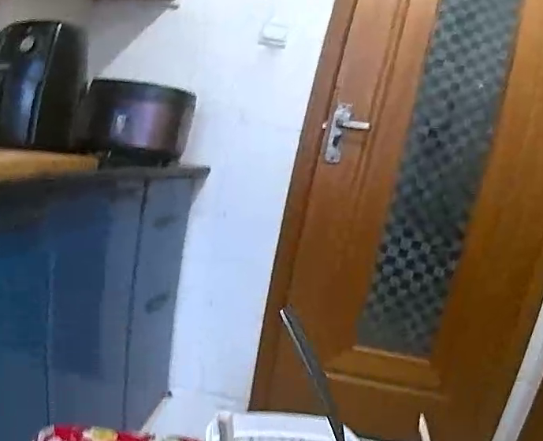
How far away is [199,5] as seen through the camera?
1.479 metres

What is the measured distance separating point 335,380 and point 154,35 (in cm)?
129.2

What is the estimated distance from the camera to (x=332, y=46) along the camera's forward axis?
1.420 metres

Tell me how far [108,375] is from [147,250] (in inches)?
12.94

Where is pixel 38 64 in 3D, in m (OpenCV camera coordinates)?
(-0.476, -0.339, 0.883)

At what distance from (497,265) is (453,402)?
49.2cm

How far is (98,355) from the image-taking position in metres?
1.013

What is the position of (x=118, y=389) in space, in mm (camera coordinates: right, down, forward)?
(-406, 412, 1162)

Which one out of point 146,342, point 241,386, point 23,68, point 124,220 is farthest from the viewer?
point 241,386

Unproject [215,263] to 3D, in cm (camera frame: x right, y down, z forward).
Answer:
(-18.0, 13.4, 156.3)

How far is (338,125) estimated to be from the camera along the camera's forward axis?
4.699 feet

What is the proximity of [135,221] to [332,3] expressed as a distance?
89.0 centimetres

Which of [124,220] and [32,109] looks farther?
[124,220]

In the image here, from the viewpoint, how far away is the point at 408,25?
4.519ft

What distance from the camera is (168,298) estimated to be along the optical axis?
1488mm

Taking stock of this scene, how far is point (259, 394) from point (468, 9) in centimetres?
143.6

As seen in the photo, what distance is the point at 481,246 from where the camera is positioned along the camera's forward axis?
1.420 metres

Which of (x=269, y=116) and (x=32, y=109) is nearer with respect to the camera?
(x=32, y=109)

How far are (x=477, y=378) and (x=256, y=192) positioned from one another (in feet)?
3.110

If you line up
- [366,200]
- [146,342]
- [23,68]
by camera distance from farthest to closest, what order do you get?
1. [366,200]
2. [146,342]
3. [23,68]

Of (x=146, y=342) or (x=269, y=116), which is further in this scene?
(x=269, y=116)

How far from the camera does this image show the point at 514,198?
1.390 metres

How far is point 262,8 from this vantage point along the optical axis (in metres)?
1.455
